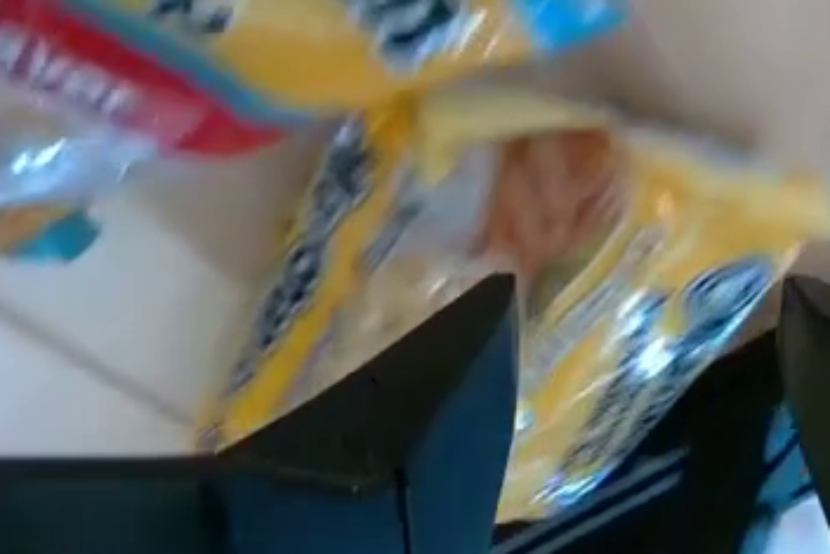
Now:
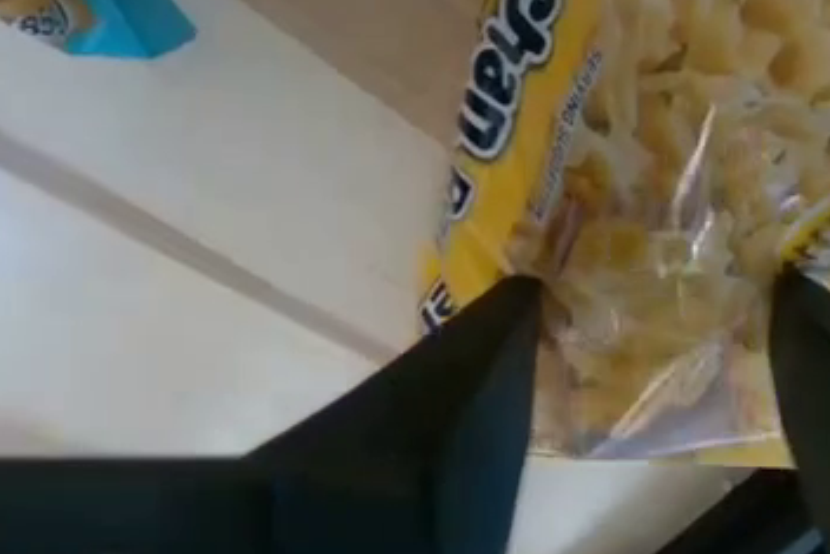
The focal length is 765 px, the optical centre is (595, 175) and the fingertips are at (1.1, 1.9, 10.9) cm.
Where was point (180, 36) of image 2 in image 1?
[84, 246]
